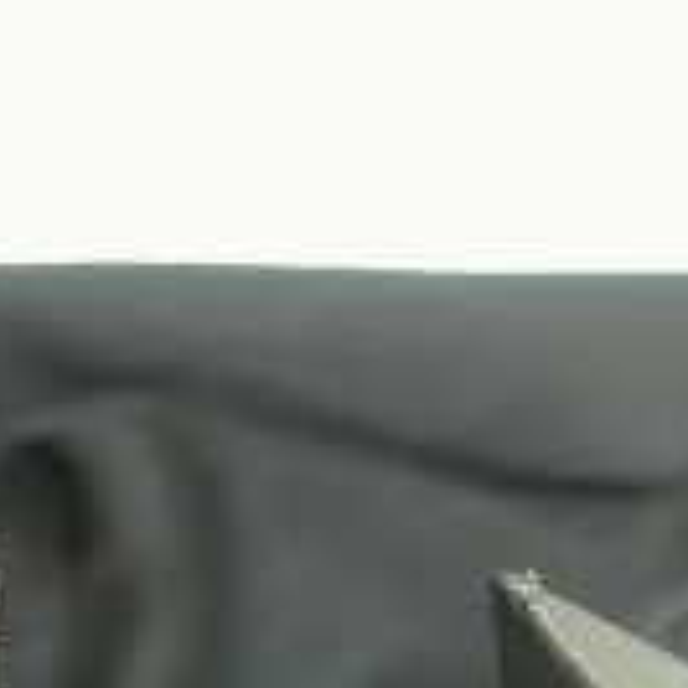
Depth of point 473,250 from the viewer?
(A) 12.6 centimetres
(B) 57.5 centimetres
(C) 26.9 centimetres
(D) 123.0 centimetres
(C)
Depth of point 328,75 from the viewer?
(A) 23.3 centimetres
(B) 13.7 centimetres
(A)
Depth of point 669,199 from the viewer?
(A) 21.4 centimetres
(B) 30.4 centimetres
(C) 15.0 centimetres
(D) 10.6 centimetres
(B)
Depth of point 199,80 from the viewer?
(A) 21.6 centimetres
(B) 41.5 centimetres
(A)
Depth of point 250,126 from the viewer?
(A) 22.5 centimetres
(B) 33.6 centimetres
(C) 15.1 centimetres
(A)
